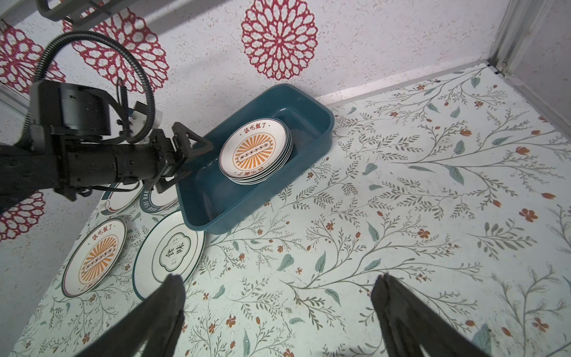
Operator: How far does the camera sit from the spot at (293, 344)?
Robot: 28.3 cm
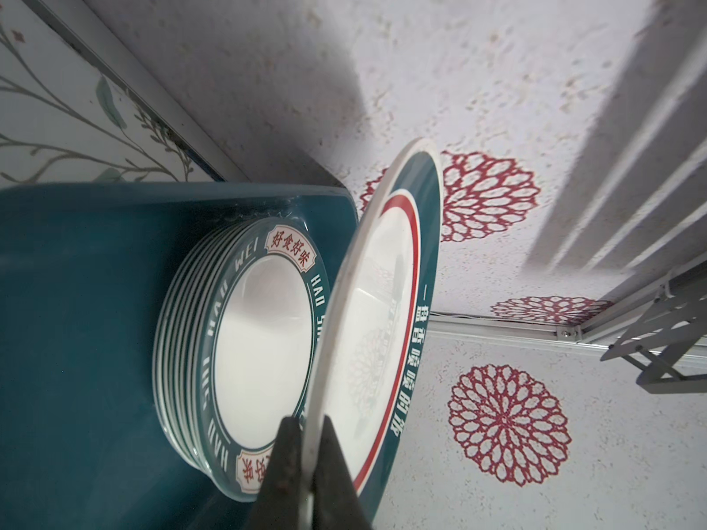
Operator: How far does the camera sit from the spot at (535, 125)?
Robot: 23.3 cm
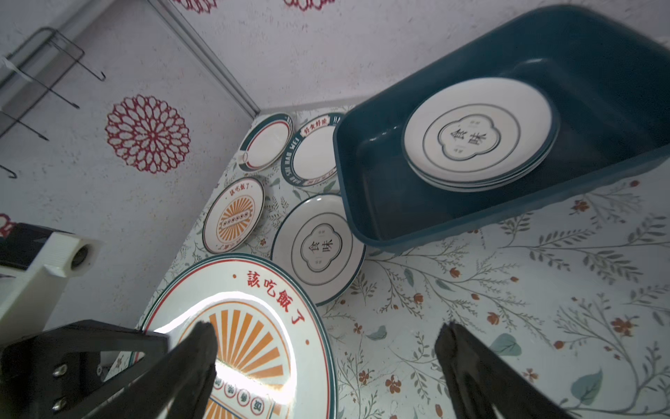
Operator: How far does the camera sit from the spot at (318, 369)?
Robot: 16.3 cm
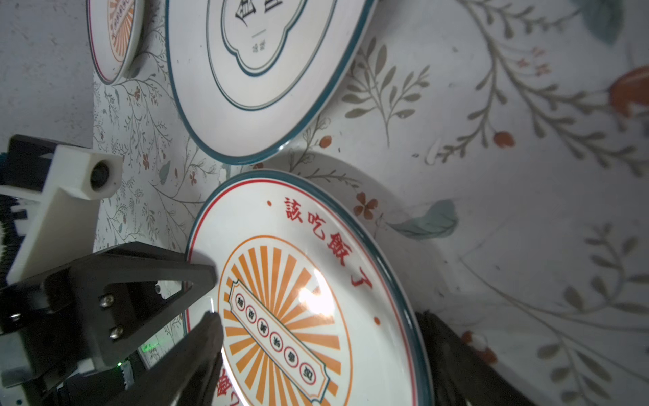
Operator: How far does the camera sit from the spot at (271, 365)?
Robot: 14.4 cm
